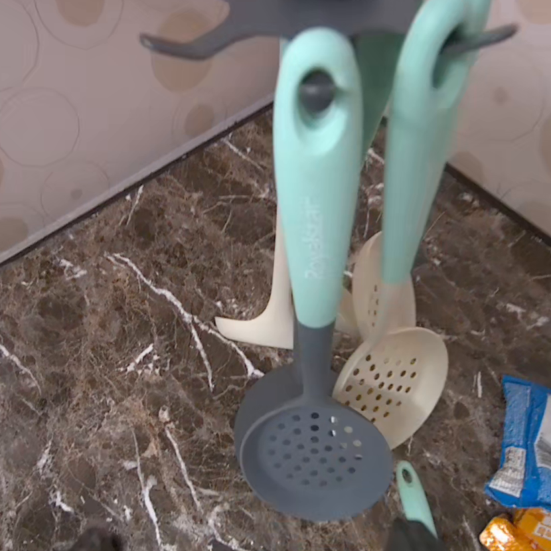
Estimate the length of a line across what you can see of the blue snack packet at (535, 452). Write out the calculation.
Physical span: about 11.1 cm
Endpoints: (527, 508), (546, 388)
Span in pixels = sqrt((546 - 527)^2 + (508 - 388)^2) = 121 px
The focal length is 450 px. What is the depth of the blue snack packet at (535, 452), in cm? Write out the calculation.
Depth = focal length * physical span / span in pixels = 450 * 11.1 / 121 = 41.3 cm
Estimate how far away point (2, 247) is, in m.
0.66
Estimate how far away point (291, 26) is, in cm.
9.9
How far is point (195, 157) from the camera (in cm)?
66.5
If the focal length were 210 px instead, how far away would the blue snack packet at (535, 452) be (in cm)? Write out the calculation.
Depth = focal length * physical span / span in pixels = 210 * 11.1 / 121 = 19.3 cm
